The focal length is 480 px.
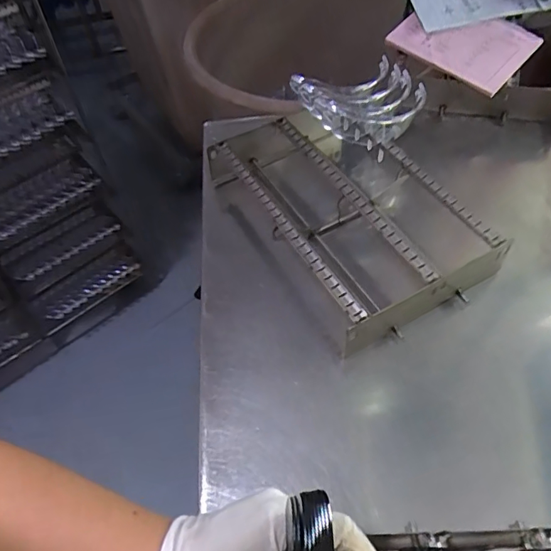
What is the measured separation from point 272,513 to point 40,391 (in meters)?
1.38

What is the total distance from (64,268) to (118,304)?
0.708ft

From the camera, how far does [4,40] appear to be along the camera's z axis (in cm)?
87.5

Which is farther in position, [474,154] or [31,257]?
[31,257]

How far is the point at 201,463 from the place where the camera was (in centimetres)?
43.6

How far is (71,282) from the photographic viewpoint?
134.8 centimetres

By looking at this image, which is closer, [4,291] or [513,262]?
[513,262]

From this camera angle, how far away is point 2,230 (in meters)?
1.07

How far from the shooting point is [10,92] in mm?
958

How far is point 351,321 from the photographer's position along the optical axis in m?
0.45

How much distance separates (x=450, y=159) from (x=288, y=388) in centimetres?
45.5

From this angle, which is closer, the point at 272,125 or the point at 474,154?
the point at 272,125

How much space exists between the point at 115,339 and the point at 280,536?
4.396 ft

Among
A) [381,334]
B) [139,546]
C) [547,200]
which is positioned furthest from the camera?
[547,200]

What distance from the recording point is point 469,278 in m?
0.51

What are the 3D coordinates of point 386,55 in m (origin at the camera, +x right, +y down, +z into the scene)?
(0.152, -0.301, 0.653)

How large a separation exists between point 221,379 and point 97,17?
90.44 inches

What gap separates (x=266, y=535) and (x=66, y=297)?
117.3cm

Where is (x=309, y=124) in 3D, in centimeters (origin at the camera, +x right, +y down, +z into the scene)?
(4.8, -21.3, 67.2)

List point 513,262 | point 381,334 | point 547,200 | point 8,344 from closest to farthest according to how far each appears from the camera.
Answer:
point 381,334 → point 513,262 → point 547,200 → point 8,344

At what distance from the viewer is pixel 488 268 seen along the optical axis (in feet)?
1.70

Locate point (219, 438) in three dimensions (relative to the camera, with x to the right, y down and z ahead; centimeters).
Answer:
(-5.3, 15.3, 44.7)

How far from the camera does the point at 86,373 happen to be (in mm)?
1501
